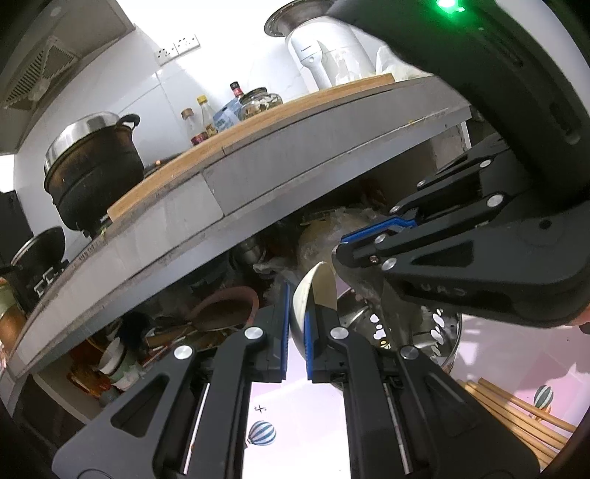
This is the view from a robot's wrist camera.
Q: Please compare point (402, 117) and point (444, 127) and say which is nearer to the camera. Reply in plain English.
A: Point (402, 117) and point (444, 127) differ in depth, and the closer of them is point (402, 117).
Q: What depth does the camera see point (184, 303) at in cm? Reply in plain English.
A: From where the picture was taken, point (184, 303) is about 63.7 centimeters away.
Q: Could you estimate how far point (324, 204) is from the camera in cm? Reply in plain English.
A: The distance from the camera to point (324, 204) is 63.6 centimeters.
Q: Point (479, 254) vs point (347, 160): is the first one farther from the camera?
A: no
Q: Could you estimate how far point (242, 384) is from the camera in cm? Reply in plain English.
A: Point (242, 384) appears at a camera distance of 5.6 centimeters.
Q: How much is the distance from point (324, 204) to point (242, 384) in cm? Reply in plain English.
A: The actual distance between point (324, 204) and point (242, 384) is close to 60.1 centimeters.
